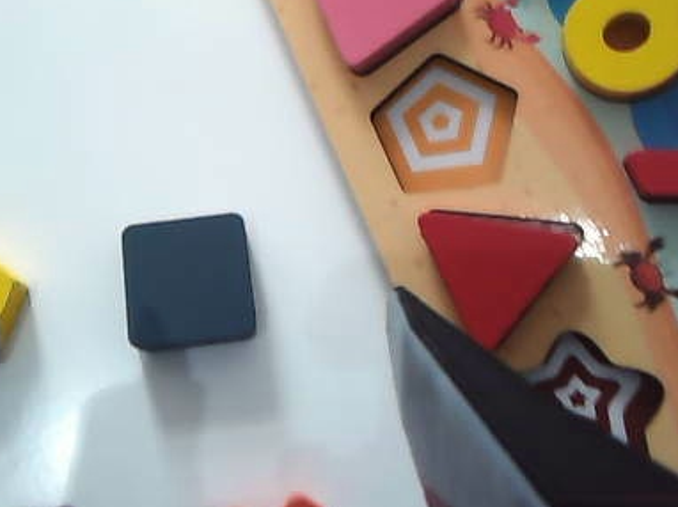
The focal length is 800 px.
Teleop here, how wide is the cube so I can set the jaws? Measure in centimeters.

Around 3.2 cm.

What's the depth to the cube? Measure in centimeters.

Around 20.2 cm.

